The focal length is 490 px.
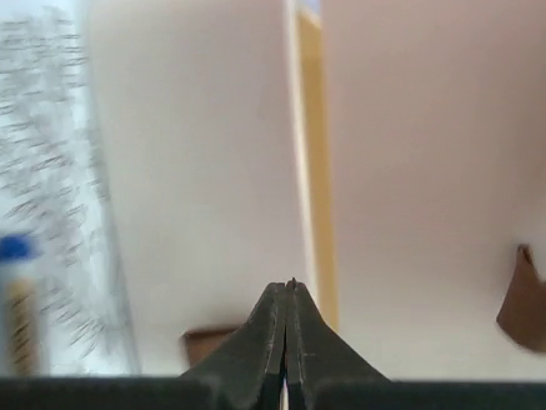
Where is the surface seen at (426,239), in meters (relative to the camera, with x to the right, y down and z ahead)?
(0.046, 0.010, 0.144)

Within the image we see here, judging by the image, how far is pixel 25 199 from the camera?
14.9cm

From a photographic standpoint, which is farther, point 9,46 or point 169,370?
point 169,370

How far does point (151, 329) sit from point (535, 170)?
0.148 metres

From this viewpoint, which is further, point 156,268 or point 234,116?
point 156,268

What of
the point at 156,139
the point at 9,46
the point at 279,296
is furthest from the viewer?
the point at 156,139

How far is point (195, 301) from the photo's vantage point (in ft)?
0.594

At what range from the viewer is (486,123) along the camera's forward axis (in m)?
0.134

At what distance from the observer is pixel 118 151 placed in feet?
0.611

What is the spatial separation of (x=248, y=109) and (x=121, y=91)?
0.170ft

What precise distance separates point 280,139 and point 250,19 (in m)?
0.038

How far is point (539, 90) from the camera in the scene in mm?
130

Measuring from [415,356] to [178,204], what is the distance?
9.5cm

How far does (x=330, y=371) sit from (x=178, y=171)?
0.112 meters

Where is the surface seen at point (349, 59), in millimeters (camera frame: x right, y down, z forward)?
(21, -41, 139)

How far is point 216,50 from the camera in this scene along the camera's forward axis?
163mm

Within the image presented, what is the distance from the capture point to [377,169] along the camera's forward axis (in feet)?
0.461

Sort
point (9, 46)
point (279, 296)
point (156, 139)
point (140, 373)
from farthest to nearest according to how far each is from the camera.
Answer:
point (140, 373) > point (156, 139) > point (9, 46) > point (279, 296)

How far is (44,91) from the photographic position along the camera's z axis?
0.160 m

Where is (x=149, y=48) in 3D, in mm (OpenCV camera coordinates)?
(-43, -54, 174)

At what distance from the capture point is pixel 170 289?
185mm

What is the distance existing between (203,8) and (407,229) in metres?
0.096

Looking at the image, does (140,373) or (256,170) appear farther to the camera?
(140,373)
